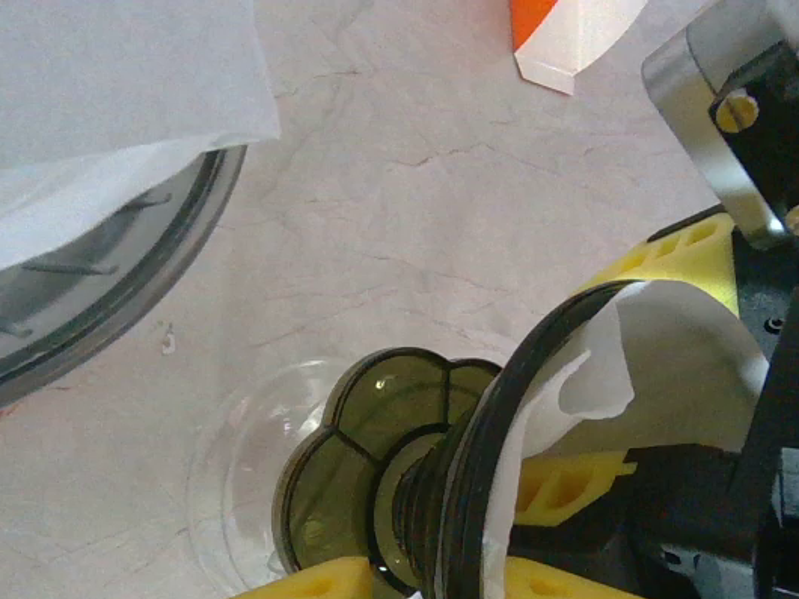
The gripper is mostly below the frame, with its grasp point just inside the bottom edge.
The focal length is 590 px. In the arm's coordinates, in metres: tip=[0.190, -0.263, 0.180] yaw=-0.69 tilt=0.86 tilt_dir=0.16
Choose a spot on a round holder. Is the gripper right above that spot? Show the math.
Round holder: at (133, 287)
Going straight down, the gripper lands at: (430, 588)
Error right in the image ≈ -0.046 m
Error up in the image ≈ 0.040 m
Image right, in the arm's axes = (cos(yaw), sin(yaw)) = (cos(-0.69), sin(-0.69)) = (0.771, -0.637)
Image up, in the arm's axes = (-sin(yaw), cos(yaw)) = (0.637, 0.771)
Move = error right × image right + error up × image up = -0.046 × (0.771, -0.637) + 0.040 × (0.637, 0.771) = (-0.010, 0.060) m
Goal = tip + move = (0.190, -0.263) + (-0.010, 0.060) = (0.180, -0.203) m
Distance to move = √((-0.010)² + 0.060²) = 0.061 m
Lined up (within 0.02 m)? 0.061 ≥ 0.02, so no
